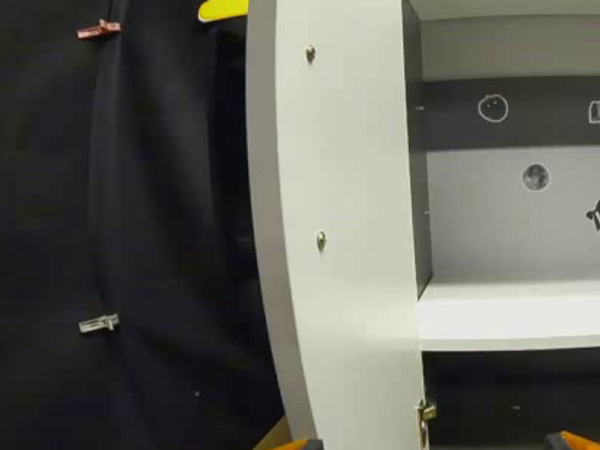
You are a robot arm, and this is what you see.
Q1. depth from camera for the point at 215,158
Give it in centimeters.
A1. Depth: 104.0 centimeters.

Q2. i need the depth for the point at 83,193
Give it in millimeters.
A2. That's 991 millimeters.

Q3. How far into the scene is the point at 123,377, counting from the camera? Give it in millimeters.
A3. Around 1023 millimeters.

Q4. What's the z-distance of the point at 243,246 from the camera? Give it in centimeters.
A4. Roughly 104.2 centimeters.

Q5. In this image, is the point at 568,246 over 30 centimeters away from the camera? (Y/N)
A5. Y

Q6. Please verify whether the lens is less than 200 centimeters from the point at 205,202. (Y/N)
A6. Y

